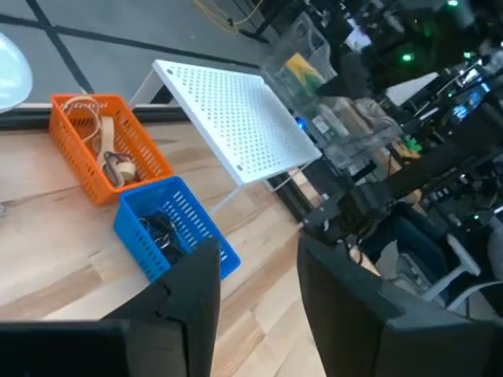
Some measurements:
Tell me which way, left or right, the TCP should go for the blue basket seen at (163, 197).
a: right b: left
b
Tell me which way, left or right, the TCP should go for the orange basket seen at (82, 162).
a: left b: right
a
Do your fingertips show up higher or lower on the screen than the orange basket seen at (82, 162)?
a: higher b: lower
b
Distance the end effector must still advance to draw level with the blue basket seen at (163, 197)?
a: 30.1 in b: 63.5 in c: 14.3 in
c
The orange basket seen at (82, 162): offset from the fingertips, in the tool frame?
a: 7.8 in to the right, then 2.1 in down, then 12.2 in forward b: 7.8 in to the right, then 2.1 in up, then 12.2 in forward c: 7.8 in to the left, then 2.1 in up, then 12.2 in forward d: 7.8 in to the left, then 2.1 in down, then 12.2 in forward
d
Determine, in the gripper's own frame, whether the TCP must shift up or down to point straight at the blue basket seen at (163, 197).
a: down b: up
a
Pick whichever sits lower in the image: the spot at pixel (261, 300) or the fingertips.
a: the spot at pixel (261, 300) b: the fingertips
a
